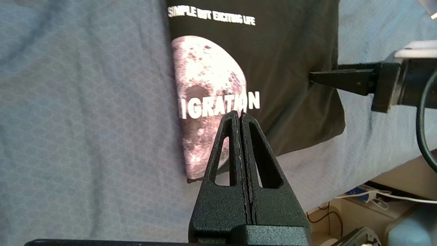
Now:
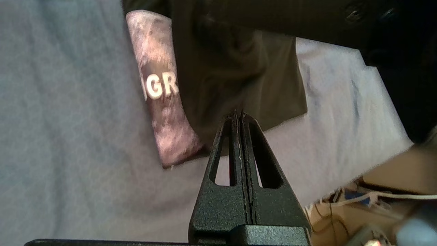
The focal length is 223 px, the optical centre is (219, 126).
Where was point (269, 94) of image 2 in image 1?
[288, 113]
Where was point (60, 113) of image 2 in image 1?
[99, 132]
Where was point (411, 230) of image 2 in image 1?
[405, 230]
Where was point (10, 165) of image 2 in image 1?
[58, 177]
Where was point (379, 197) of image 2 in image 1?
[378, 195]
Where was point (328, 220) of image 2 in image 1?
[325, 211]
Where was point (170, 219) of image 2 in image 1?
[187, 223]
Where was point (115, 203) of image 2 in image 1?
[143, 210]
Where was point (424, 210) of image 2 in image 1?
[421, 213]
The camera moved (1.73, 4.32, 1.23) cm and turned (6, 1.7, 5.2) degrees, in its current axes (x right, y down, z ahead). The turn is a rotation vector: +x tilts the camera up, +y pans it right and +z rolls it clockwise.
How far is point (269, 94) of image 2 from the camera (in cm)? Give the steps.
Match in image 1: (288, 113)
Lens distortion: small
Corrected for the turn = (288, 113) rotated by (-6, -1.7, -5.2) degrees = (280, 131)
Shift in y = 131 - 94 = 37 px
Pixels from centre = 131 - 126 = 5 px
Depth = (focal length * move down - pixels from centre * move ahead) / shift = (223 * 4.32 - 5 * 1.23) / 37 = (963.36 - 6.15) / 37 = 957.21 / 37 = 25.9 cm
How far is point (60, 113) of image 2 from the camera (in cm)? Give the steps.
Match in image 1: (99, 132)
Lens distortion: small
Corrected for the turn = (99, 132) rotated by (-6, -1.7, -5.2) degrees = (91, 167)
Shift in y = 167 - 113 = 54 px
Pixels from centre = 167 - 126 = 41 px
Depth = (focal length * move down - pixels from centre * move ahead) / shift = (223 * 4.32 - 41 * 1.23) / 54 = (963.36 - 50.43) / 54 = 912.93 / 54 = 16.9 cm
